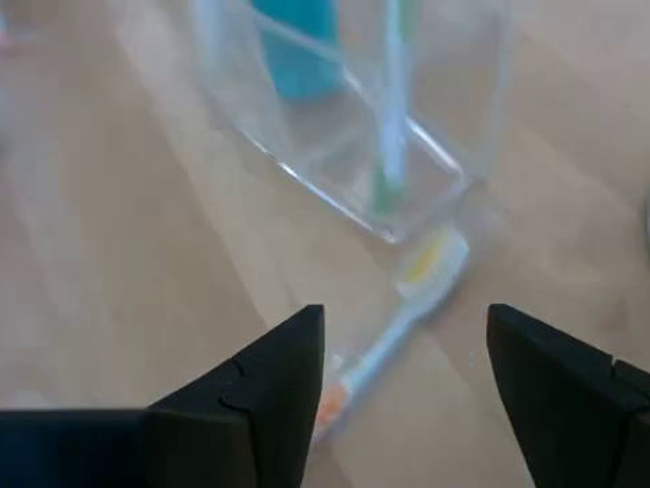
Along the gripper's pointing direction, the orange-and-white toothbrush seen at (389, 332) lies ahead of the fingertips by 3.2 centimeters.
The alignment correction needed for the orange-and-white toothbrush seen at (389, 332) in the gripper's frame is 0.2 centimeters left and 2.4 centimeters down.
